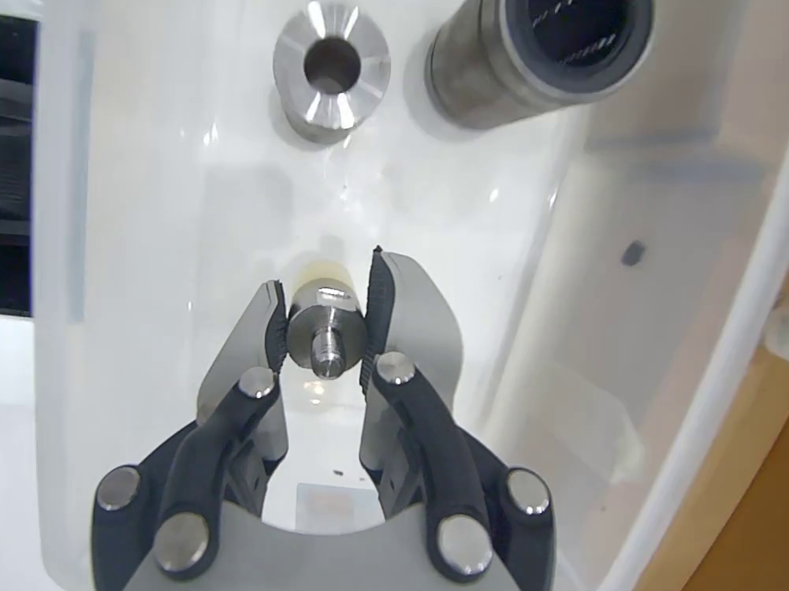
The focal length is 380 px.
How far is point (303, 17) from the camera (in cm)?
11.5
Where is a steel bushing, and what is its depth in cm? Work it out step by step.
Position in the image: (329, 76)
Opposite edges: (284, 26), (371, 112)
Span in pixels = √((371 - 284)² + (112 - 26)²) = 122 px
Physical span ≈ 3.8 cm
Distance = focal length · physical span / span in pixels = 380 · 3.8 / 122 = 11.8 cm
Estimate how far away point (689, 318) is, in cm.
11.4
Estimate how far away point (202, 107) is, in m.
0.165
